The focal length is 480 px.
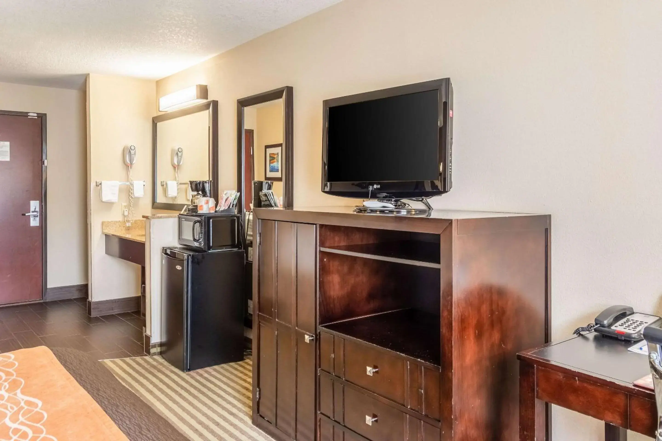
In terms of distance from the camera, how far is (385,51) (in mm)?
2619

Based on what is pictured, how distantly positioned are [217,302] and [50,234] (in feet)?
10.3

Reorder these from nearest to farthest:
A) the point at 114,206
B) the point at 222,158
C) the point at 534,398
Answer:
the point at 534,398 < the point at 222,158 < the point at 114,206

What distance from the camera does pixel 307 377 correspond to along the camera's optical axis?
226cm

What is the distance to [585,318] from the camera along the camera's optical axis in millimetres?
1857

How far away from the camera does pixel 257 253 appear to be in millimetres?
2592

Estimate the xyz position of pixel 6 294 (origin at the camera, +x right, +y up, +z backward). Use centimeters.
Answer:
(-356, -81, -527)

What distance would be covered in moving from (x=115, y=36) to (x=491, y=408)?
11.5ft

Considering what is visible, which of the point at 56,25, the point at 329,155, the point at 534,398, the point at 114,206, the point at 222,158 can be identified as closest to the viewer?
the point at 534,398

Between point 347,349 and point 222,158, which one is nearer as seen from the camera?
point 347,349

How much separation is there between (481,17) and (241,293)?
245cm

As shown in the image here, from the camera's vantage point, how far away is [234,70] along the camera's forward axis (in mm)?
3875

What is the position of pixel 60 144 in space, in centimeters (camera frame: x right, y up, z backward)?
(-310, 87, -549)

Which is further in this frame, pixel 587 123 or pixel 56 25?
pixel 56 25

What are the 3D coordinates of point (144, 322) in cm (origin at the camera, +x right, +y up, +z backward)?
(-153, -84, -393)

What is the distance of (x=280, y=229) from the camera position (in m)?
2.44

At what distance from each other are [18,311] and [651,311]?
558cm

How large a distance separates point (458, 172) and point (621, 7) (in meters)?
0.90

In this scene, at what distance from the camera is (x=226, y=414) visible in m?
2.75

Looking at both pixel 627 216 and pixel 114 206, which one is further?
pixel 114 206

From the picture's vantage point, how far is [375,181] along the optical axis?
2.32m

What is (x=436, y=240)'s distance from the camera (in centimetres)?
231

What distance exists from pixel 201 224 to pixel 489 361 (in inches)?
91.8
